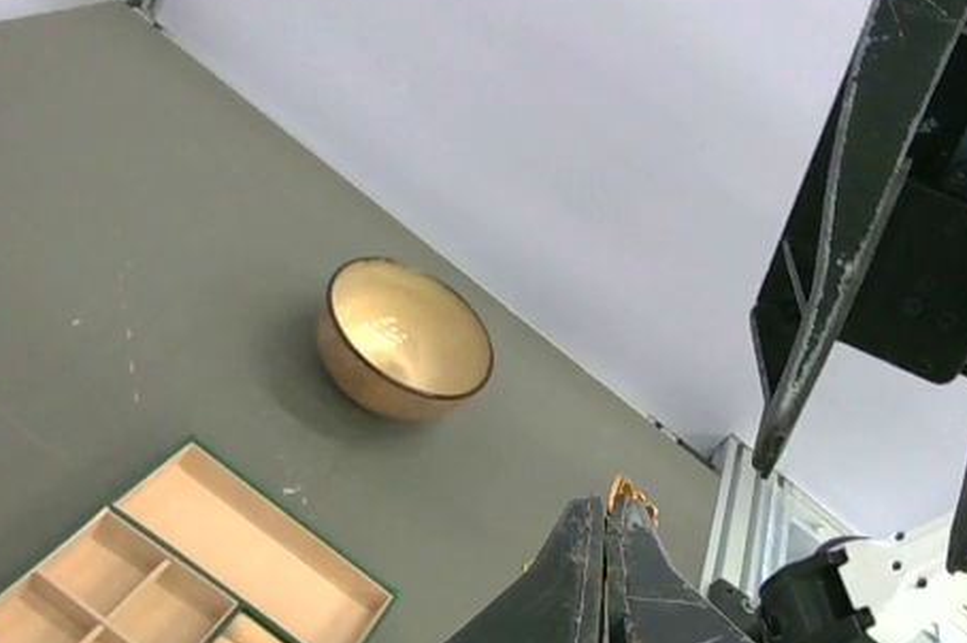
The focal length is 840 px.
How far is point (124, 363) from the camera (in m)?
0.509
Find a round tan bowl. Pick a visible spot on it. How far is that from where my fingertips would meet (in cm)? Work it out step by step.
Where the fingertips would meet: pixel (606, 519), depth ≈ 14.9 cm
Round tan bowl: pixel (403, 337), depth ≈ 64.4 cm
Ahead = object depth - fingertip depth = 64.4 - 14.9 = 49.5 cm
Right of the fingertips ≈ -15.4 cm
Down from the fingertips ≈ -7.7 cm
Total distance = sqrt(ahead^2 + right^2 + down^2) = sqrt(49.5^2 + (-15.4)^2 + (-7.7)^2) = 52.4 cm
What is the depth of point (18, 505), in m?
0.422
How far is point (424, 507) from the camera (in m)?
0.586
